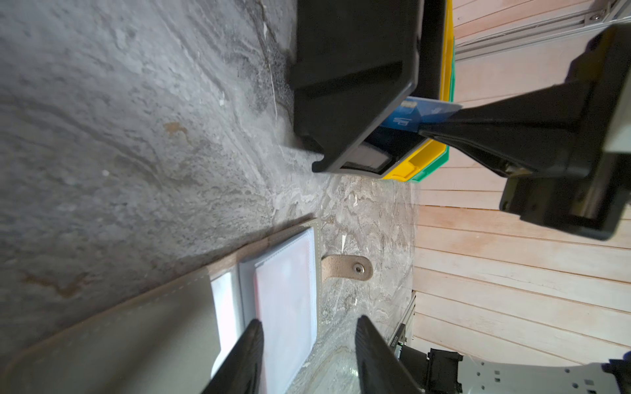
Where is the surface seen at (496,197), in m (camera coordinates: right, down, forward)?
(0.553, -0.018, 0.648)

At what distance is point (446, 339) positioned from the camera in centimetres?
73.4

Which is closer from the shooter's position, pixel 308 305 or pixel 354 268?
pixel 308 305

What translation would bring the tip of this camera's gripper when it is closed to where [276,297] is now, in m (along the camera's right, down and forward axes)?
(-0.018, 0.001, 0.037)

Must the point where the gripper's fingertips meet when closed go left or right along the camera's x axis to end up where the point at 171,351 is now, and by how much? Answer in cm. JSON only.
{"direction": "left", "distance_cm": 5.9}

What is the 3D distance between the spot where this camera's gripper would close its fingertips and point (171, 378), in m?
0.063

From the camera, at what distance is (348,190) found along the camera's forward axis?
0.794 feet

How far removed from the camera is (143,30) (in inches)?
3.21

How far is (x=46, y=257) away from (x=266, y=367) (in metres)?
0.112

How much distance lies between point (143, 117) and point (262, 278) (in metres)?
0.087

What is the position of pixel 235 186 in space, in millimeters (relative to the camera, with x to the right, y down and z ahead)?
(-40, -8, 119)

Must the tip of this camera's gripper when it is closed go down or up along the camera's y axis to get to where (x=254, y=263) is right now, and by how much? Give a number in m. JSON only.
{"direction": "up", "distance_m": 0.021}

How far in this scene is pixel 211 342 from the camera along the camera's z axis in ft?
0.353

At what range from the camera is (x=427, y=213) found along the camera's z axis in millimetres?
745

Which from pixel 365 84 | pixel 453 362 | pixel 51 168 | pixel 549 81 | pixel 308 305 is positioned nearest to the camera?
pixel 51 168

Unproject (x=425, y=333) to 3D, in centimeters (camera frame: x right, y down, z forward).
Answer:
(40.7, 42.3, 76.9)

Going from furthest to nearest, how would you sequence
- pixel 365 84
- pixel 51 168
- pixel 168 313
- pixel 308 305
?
pixel 308 305 > pixel 365 84 > pixel 168 313 > pixel 51 168

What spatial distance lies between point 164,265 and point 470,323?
888 millimetres

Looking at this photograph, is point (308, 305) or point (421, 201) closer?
point (308, 305)

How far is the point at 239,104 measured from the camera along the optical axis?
118 millimetres

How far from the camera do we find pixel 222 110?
4.34 inches

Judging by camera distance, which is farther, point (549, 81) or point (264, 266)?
point (549, 81)

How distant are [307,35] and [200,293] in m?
0.157

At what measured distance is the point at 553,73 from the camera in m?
0.585

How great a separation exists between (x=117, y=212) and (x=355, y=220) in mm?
223

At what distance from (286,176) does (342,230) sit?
108mm

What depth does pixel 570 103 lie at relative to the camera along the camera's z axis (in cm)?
11.6
